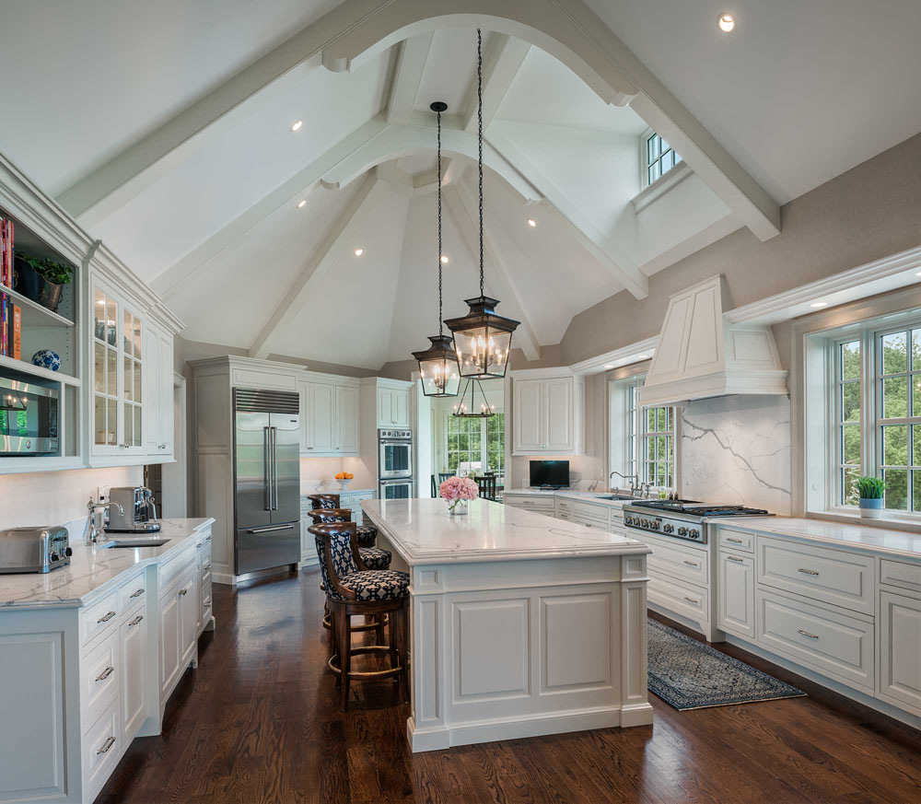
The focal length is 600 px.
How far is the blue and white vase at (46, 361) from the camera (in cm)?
295.3
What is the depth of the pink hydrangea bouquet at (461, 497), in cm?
437.9
